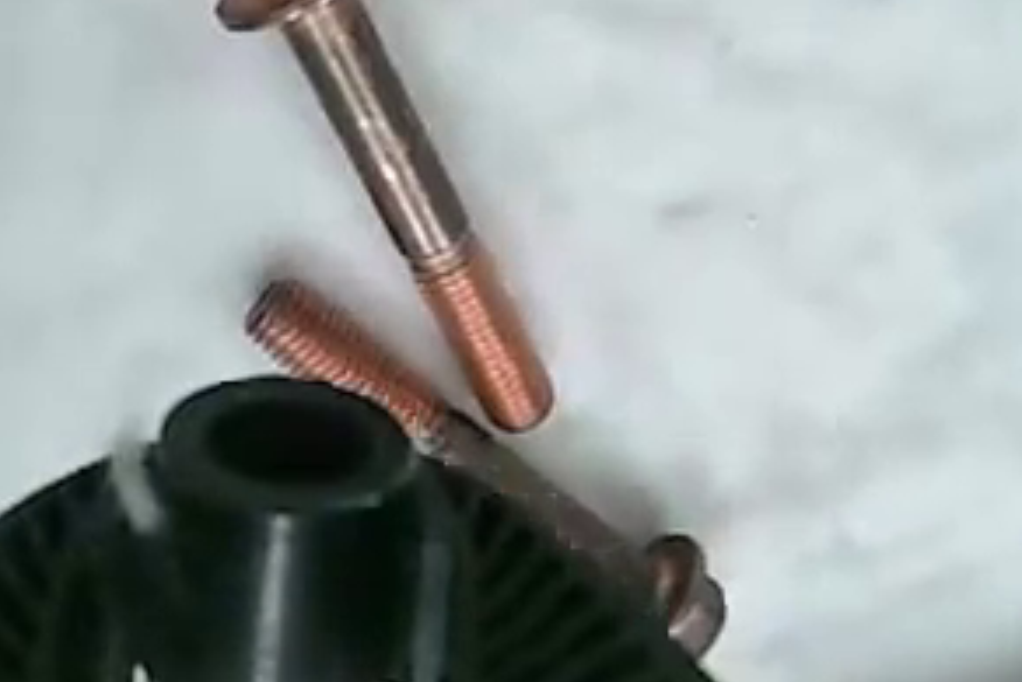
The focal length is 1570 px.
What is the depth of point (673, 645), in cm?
10.5
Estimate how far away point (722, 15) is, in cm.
18.1
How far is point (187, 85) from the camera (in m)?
0.190
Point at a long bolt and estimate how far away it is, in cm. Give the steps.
Position in the image: (295, 323)
Endpoints: (264, 295), (722, 617)
Size in pixels = √((722 - 264)² + (617 - 295)²) = 560 px
Real size ≈ 7.3 cm
Distance = focal length · real size / size in pixels = 1570 · 7.3 / 560 = 20.5 cm
